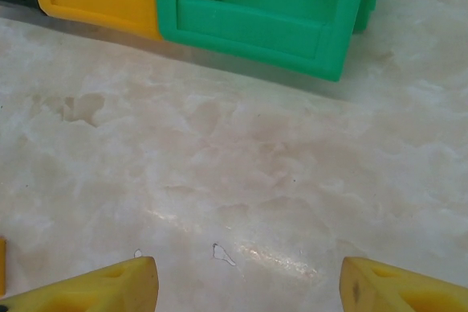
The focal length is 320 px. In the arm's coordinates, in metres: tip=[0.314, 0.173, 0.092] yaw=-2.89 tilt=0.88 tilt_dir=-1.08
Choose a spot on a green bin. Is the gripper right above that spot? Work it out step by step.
Green bin: at (255, 26)
Going straight down, the gripper lands at: (290, 278)
Error right in the picture ≈ -0.007 m
Error up in the picture ≈ 0.131 m
Picture right, in the arm's axes = (cos(yaw), sin(yaw)) = (cos(-2.89), sin(-2.89)) = (-0.969, -0.249)
Picture up, in the arm's axes = (-sin(yaw), cos(yaw)) = (0.249, -0.969)
Move = error right * picture right + error up * picture up = -0.007 * (-0.969, -0.249) + 0.131 * (0.249, -0.969) = (0.039, -0.125) m
Goal = tip + move = (0.314, 0.173) + (0.039, -0.125) = (0.353, 0.048) m
Length of the move = sqrt(0.039^2 + (-0.125)^2) = 0.131 m
Lined up (within 0.02 m)? 0.131 >= 0.02, so no
